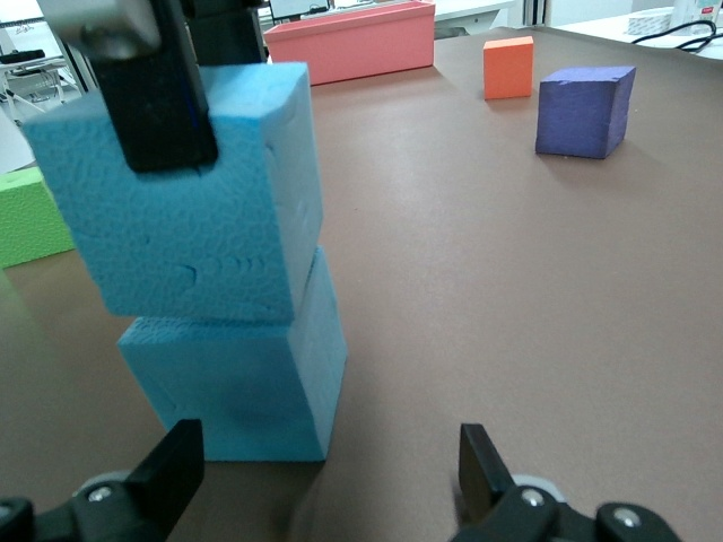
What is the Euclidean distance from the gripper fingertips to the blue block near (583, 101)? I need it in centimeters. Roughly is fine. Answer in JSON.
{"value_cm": 33}
